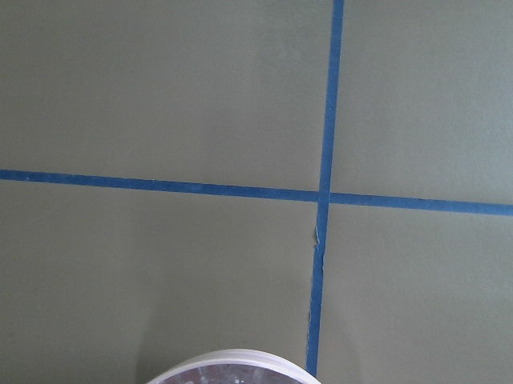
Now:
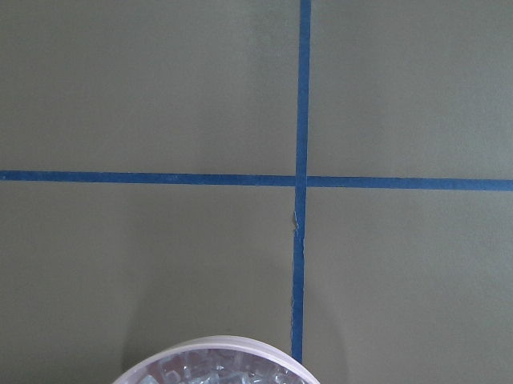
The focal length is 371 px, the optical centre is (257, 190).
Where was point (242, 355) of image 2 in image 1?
[260, 370]
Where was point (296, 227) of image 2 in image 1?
[316, 243]
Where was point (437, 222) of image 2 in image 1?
[458, 244]
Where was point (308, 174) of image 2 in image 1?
[331, 190]
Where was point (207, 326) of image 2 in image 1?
[223, 336]
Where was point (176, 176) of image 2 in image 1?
[200, 186]
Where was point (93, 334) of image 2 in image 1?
[109, 339]
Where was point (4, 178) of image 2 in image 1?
[27, 178]
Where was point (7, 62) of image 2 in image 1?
[36, 63]
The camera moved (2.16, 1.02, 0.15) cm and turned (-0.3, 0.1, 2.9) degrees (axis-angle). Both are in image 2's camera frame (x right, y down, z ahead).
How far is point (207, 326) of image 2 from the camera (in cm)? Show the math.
Match in image 1: (223, 336)
Lens distortion: small
With the camera's turn undone = (223, 336) rotated by (0.3, -0.1, -2.9) degrees = (230, 335)
Parallax in x = 230 - 207 = 23 px
Pixels from centre = 230 - 257 = -27 px
Depth = (focal length * move right - pixels from centre * move ahead) / parallax = (371 * 2.16 - (-27) * 0.15) / 23 = (801.36 - (-4.05)) / 23 = 805.41 / 23 = 35.0 cm
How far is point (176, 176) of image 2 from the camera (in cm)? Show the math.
Match in image 1: (200, 186)
Lens distortion: small
With the camera's turn undone = (200, 186) rotated by (0.3, -0.1, -2.9) degrees = (199, 187)
Parallax in x = 199 - 176 = 23 px
Pixels from centre = 199 - 257 = -58 px
Depth = (focal length * move right - pixels from centre * move ahead) / parallax = (371 * 2.16 - (-58) * 0.15) / 23 = (801.36 - (-8.7)) / 23 = 810.06 / 23 = 35.2 cm
